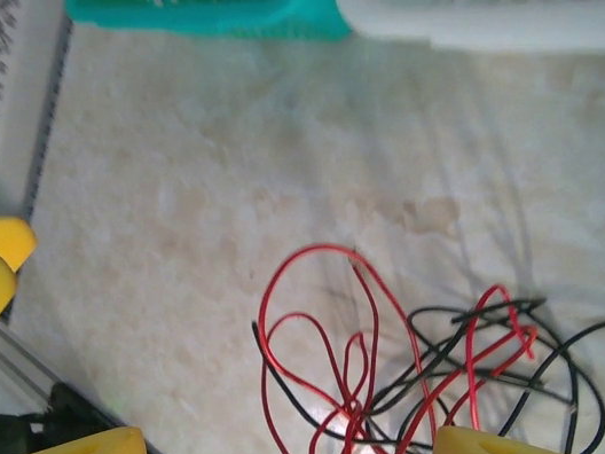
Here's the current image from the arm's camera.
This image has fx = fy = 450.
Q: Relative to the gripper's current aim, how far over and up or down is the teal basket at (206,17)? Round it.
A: 2 in left and 4 in up to line up with the teal basket.
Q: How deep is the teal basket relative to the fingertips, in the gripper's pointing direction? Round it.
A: Approx. 10 in.
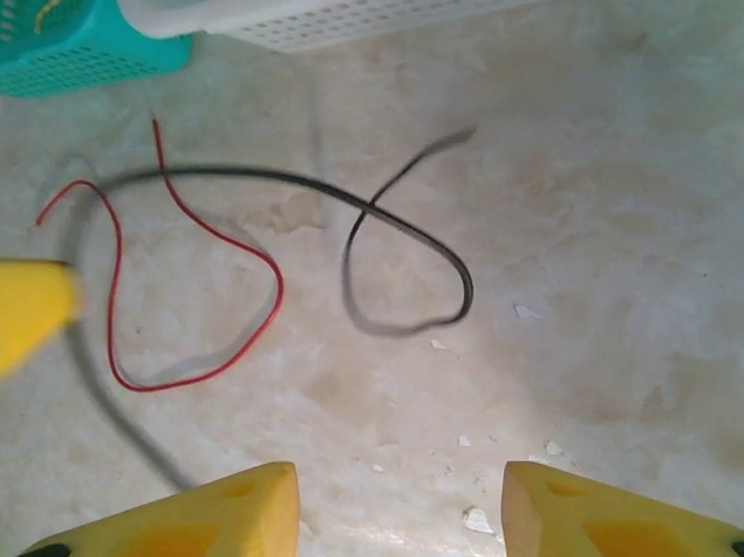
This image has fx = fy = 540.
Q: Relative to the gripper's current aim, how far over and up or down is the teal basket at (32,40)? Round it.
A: 8 in left and 3 in up to line up with the teal basket.
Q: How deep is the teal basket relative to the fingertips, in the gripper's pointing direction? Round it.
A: Approx. 11 in.
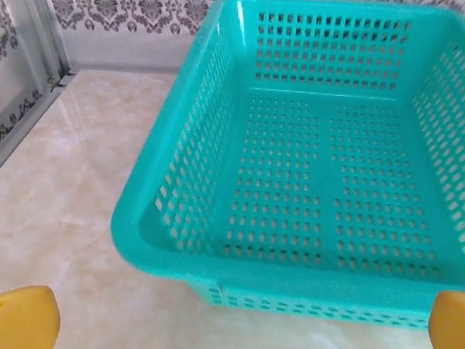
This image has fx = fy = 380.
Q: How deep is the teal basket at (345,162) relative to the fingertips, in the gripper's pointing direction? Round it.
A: Approx. 11 in.
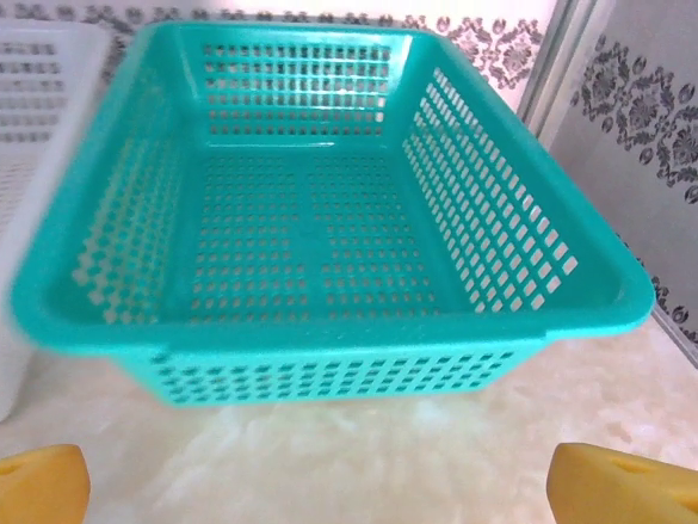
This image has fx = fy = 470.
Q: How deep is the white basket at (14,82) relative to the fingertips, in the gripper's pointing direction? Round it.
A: Approx. 14 in.
